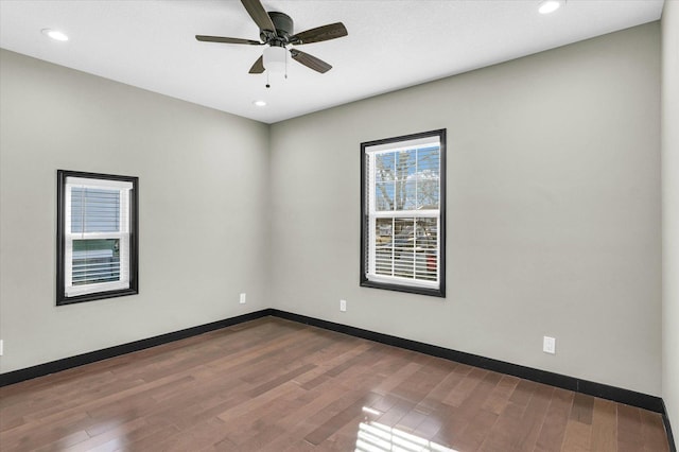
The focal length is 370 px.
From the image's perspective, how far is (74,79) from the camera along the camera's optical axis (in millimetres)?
3477

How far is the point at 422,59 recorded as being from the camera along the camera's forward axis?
10.7 feet

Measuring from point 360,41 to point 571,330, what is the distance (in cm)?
288

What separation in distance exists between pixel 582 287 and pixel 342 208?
2.60 m

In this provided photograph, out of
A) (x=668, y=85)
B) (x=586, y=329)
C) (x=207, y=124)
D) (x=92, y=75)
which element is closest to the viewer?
(x=668, y=85)

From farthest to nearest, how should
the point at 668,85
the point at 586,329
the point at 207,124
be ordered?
the point at 207,124, the point at 586,329, the point at 668,85

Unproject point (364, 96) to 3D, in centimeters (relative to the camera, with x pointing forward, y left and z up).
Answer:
(421, -29, 150)

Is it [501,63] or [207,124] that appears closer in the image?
[501,63]

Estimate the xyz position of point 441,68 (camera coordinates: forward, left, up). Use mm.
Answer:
(3443, -963, 1482)

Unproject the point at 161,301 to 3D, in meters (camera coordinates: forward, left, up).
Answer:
(4.14, 2.01, -0.86)

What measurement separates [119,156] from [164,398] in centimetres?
245

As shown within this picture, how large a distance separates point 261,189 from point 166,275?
177 cm

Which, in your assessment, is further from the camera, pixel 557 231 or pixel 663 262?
pixel 557 231

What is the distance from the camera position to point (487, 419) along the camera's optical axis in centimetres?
254

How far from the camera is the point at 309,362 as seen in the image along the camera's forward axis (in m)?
3.62

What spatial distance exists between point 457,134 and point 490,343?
6.59 ft

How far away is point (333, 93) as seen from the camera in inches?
163

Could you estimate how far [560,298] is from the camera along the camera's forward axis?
3008mm

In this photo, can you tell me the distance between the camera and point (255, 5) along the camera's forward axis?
2105 millimetres

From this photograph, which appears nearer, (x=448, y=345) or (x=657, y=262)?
(x=657, y=262)

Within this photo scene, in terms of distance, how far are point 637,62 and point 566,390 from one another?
8.48ft

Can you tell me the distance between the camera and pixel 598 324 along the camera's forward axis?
2842 mm

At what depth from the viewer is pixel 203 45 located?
9.77 feet
